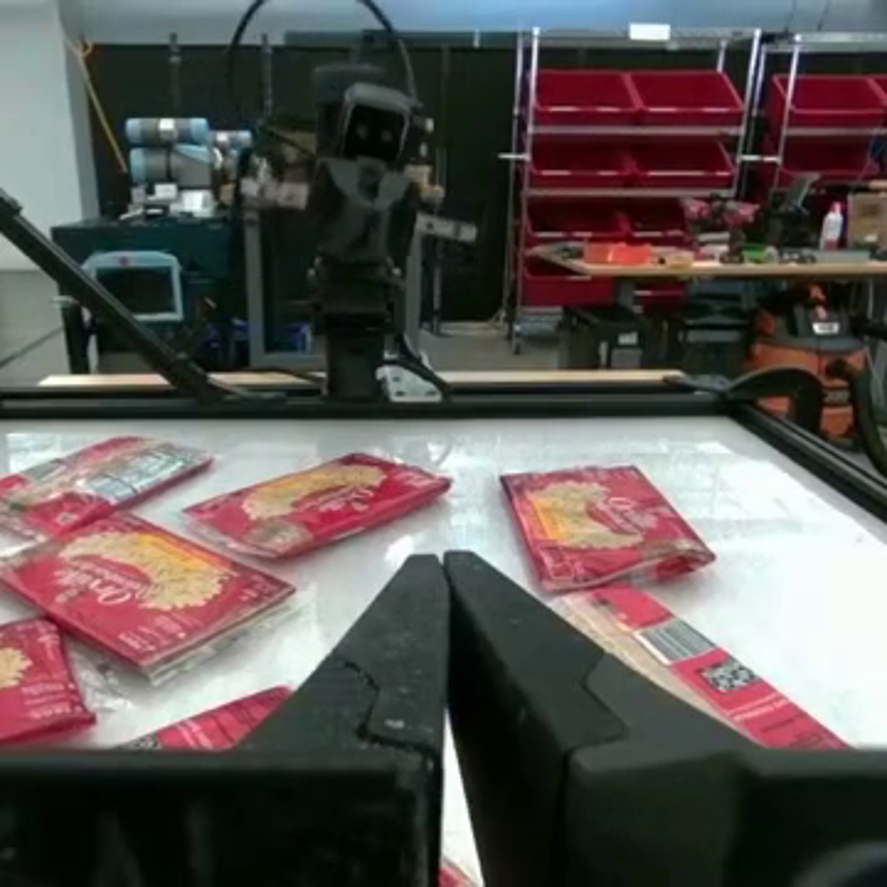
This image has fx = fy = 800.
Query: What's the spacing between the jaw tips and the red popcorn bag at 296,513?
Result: 410 mm.
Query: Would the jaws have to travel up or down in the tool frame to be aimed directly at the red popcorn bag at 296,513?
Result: Down.
